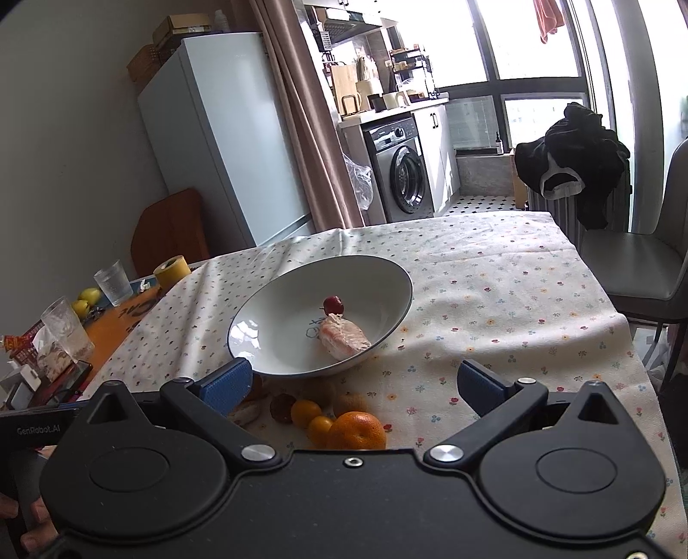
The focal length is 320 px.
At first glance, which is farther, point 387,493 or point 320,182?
point 320,182

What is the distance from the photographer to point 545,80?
5.890ft

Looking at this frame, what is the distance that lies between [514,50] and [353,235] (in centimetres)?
249.2

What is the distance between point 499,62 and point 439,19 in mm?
653

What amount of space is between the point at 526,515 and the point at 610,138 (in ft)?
4.078

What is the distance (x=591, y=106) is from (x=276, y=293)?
265.2 cm

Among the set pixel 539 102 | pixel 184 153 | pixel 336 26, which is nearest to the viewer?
pixel 184 153

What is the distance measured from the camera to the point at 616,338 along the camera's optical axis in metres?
0.208

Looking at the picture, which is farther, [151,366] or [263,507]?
[151,366]

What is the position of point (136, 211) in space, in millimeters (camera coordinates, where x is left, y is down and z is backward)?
(988, -329, -1193)

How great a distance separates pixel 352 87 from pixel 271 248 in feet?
4.658

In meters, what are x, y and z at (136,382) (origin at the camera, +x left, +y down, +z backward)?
(0.297, 0.136, -0.351)

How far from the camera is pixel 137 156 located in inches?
45.00

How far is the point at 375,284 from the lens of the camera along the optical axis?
37.1 centimetres

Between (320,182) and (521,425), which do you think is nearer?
(521,425)

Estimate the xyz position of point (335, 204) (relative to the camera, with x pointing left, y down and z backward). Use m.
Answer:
(0.074, -0.337, -1.346)

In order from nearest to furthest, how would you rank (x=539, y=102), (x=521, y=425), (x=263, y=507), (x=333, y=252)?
1. (x=263, y=507)
2. (x=521, y=425)
3. (x=333, y=252)
4. (x=539, y=102)

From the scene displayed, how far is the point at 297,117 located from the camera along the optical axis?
3.863 ft

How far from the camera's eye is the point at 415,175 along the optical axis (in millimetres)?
1993

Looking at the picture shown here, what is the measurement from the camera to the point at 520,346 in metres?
0.247

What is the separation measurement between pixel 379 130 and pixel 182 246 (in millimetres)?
1206

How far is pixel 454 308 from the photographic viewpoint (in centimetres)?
32.8

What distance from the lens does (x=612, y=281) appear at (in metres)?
0.688
